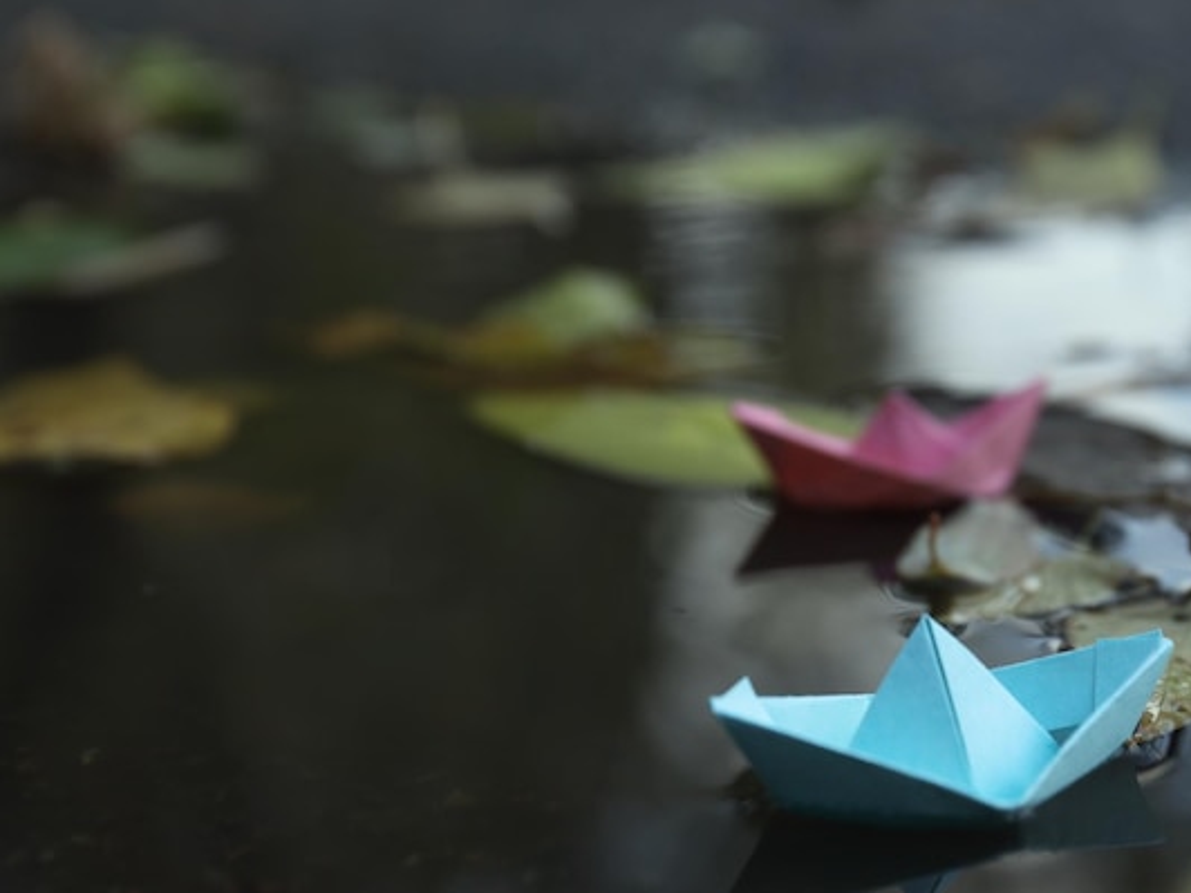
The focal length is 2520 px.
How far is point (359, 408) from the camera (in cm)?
86.4
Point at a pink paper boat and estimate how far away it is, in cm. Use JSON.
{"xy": [896, 453], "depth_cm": 73.2}
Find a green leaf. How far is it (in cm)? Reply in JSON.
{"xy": [643, 435], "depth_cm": 81.5}
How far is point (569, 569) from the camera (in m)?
0.729
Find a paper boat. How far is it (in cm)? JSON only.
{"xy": [948, 730], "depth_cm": 58.4}
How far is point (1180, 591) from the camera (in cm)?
68.2
